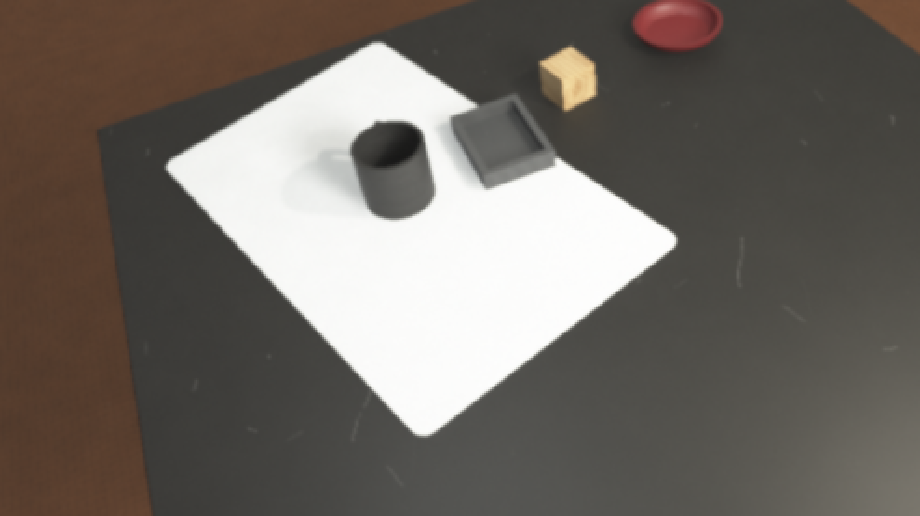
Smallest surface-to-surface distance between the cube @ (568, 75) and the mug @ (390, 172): 18.1 cm
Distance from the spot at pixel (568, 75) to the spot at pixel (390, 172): 25.4 cm
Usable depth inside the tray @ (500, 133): 1.5 cm
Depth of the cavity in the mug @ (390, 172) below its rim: 6.8 cm
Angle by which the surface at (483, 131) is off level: 1°
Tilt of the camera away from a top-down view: 43°
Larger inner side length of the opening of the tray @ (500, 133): 9.8 cm
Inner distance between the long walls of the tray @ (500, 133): 6.8 cm
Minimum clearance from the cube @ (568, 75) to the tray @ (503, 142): 4.0 cm
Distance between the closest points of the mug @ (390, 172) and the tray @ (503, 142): 4.6 cm
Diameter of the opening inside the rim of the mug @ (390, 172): 7.1 cm
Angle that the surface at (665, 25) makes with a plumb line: 88°
